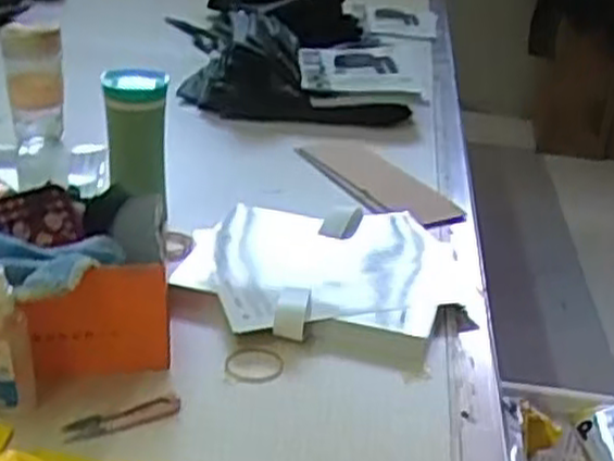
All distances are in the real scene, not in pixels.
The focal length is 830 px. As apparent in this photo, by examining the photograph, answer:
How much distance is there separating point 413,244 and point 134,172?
1.303 ft

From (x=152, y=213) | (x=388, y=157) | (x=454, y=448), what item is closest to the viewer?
(x=454, y=448)

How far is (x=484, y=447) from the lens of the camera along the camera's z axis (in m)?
0.740

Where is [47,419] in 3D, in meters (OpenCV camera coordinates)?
(-0.224, 0.163, 0.724)

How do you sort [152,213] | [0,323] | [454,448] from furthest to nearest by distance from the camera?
[152,213], [454,448], [0,323]

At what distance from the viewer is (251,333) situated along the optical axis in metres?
0.841

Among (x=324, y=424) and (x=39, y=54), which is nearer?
(x=324, y=424)

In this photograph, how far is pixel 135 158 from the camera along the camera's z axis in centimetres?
100.0

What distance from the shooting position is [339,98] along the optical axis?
1519 mm

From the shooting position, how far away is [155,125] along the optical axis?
3.144ft

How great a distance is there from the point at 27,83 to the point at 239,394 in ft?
2.028

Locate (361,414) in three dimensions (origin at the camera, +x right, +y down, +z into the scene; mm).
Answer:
(52, 177, 797)

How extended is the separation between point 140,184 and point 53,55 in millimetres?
245

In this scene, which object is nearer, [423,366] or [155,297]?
[155,297]

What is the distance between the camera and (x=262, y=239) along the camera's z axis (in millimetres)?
1143

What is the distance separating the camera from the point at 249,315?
84.7cm

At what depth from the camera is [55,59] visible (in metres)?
1.133

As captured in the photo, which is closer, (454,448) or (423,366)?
(454,448)

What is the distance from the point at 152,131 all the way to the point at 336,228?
0.993 ft

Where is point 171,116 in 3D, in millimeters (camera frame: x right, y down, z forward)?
(-232, -194, 1427)

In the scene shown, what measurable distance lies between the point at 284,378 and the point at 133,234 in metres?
0.216

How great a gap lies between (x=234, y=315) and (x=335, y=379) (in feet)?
0.399

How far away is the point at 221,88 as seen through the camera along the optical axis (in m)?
1.331
